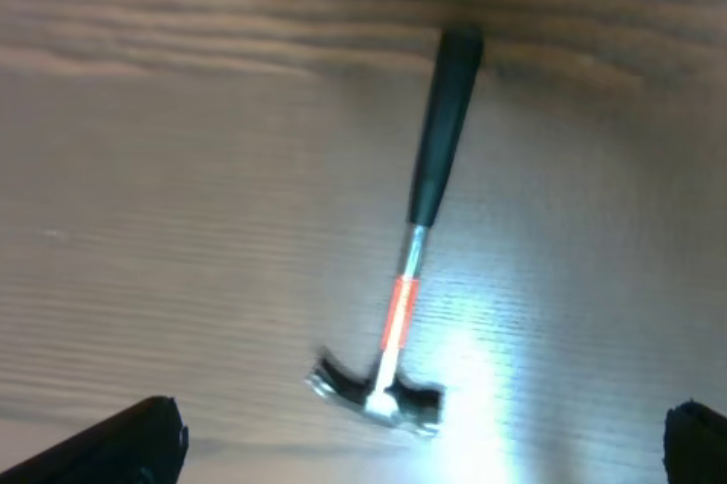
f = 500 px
The sideways correction needed to align the end effector with the hammer is 13 mm to the left.
Along the tool axis, the hammer sits beyond the tool tip by 110 mm.
